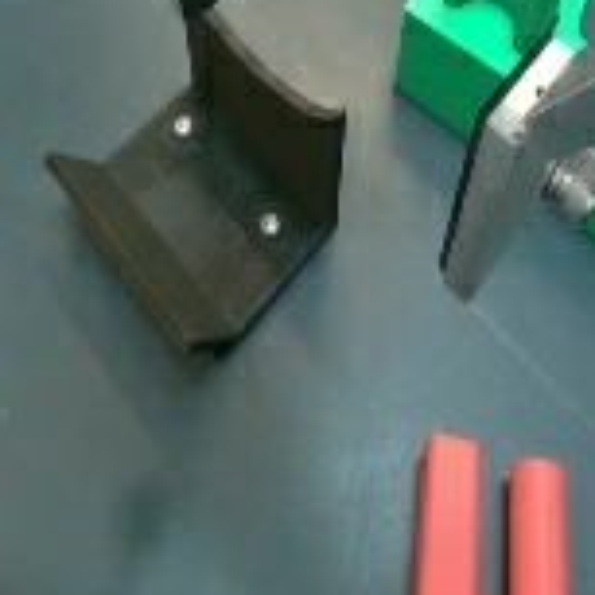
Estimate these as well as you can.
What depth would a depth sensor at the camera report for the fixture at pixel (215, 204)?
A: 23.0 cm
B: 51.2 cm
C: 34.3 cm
C: 34.3 cm

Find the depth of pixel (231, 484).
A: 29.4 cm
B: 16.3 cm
A: 29.4 cm

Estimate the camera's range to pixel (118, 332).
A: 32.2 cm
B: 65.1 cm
A: 32.2 cm

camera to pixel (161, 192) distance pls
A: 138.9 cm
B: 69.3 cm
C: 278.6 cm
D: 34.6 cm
D: 34.6 cm

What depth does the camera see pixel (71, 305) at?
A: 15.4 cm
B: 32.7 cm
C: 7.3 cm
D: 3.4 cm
B: 32.7 cm

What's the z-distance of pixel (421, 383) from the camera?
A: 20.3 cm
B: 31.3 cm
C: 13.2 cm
B: 31.3 cm

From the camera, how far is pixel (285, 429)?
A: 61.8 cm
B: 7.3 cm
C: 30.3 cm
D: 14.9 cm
C: 30.3 cm

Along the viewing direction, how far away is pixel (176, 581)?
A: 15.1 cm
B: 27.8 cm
B: 27.8 cm

